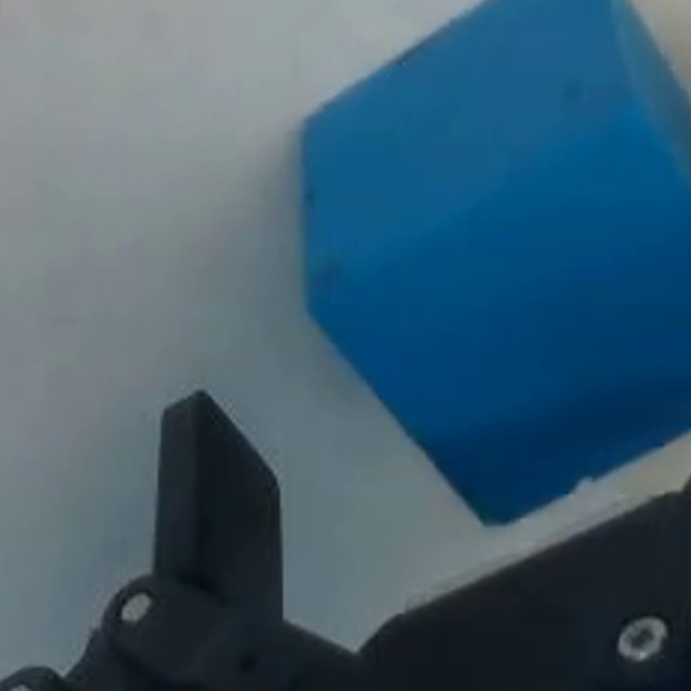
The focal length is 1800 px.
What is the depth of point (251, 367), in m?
0.305
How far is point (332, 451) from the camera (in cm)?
31.6
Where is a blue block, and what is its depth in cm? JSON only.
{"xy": [537, 269], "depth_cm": 23.1}
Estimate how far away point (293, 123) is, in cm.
27.5
